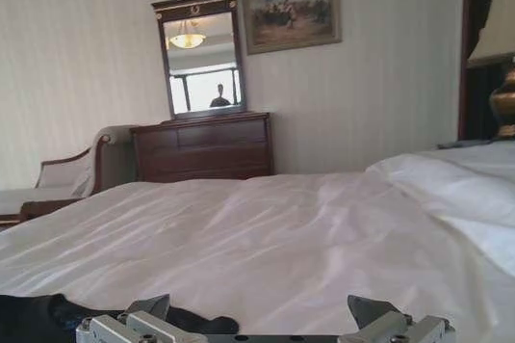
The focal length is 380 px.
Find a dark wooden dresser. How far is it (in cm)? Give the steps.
Location: (225, 145)
Opposite edges: (137, 158), (271, 142)
Apparent span = √((271 − 137)² + (158 − 142)²) = 135 px
Physical span ≈ 112.7 cm
Distance = focal length × physical span ÷ apparent span = 380 × 112.7 ÷ 135 = 317.2 cm
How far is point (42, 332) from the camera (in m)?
0.481
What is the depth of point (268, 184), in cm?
128.6
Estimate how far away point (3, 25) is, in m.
3.508
